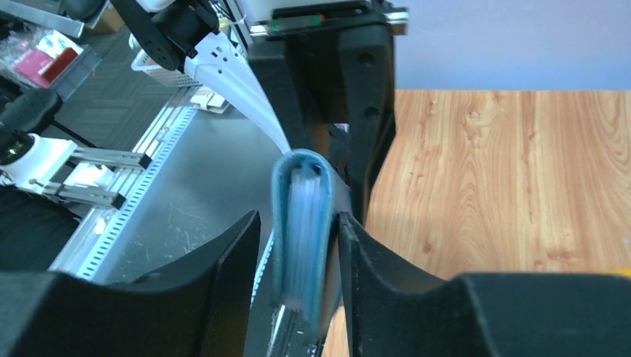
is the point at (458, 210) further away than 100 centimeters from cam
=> no
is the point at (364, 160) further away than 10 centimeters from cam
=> yes
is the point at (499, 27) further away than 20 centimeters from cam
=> yes
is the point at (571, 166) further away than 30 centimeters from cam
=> yes
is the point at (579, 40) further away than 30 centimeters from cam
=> yes
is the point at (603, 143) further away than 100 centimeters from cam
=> no
